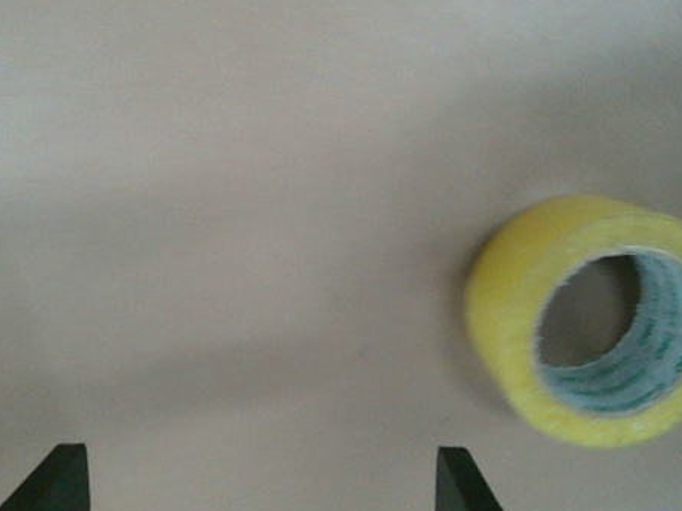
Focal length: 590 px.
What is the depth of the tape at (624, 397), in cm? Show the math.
True span ≈ 10.9 cm
Opposite edges: (564, 440), (636, 207)
Apparent span = √((636 - 564)² + (440 - 207)²) = 244 px
Distance = focal length · true span / apparent span = 590 · 10.9 / 244 = 26.4 cm
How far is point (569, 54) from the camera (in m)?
0.269
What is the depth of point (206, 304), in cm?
30.0
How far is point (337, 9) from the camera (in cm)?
26.3
